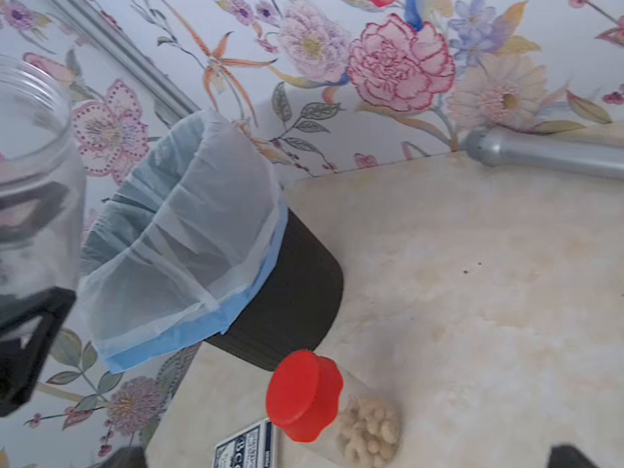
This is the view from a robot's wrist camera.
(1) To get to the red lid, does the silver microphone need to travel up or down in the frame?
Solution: down
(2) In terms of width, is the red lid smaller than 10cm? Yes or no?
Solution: Yes.
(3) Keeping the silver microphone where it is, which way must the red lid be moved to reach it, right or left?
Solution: right
